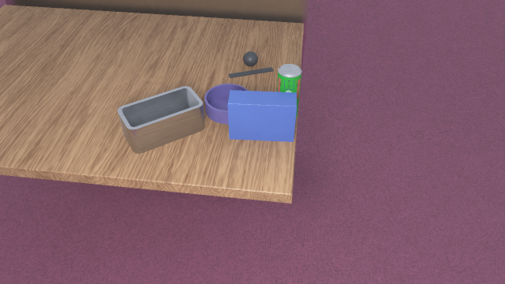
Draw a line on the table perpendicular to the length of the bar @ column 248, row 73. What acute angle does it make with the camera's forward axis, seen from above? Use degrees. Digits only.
16

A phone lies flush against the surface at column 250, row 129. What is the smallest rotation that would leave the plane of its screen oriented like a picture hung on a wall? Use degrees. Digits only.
0

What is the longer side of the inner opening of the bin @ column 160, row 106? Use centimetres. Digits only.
16

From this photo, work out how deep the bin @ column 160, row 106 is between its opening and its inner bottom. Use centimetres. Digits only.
6

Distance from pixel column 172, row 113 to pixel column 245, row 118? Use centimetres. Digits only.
16

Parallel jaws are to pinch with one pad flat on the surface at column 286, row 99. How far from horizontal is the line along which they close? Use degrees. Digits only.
90

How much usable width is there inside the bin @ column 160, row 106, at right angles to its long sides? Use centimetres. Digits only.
8

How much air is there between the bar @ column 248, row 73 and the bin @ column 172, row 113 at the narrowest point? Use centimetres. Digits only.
17

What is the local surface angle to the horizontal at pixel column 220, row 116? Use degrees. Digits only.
89

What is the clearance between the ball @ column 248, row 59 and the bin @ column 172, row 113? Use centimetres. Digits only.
23

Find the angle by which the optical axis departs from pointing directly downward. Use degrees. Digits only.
47

